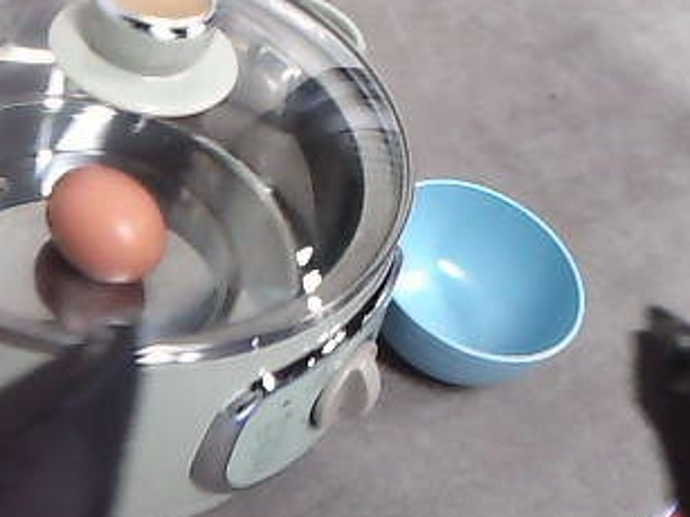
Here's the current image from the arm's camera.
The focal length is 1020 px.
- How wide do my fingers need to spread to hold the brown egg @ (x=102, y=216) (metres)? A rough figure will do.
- Around 0.05 m across.
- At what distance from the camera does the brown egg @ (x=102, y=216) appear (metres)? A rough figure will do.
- About 0.43 m from the camera.
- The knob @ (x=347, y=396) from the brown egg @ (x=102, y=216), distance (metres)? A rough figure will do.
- About 0.13 m apart.
